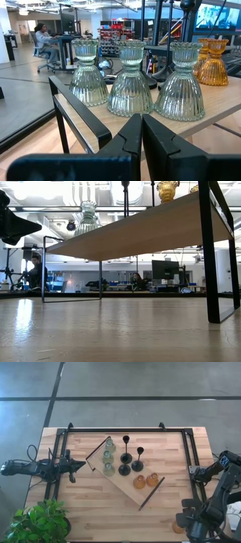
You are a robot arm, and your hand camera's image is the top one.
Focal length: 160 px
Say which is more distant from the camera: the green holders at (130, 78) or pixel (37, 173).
the green holders at (130, 78)
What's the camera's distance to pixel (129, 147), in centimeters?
approximately 6.2 cm
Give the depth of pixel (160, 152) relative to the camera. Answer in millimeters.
approximately 66 mm
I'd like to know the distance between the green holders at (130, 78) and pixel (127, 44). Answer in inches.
approximately 1.6 in
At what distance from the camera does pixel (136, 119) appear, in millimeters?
approximately 96 mm
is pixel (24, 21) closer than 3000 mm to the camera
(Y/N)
N
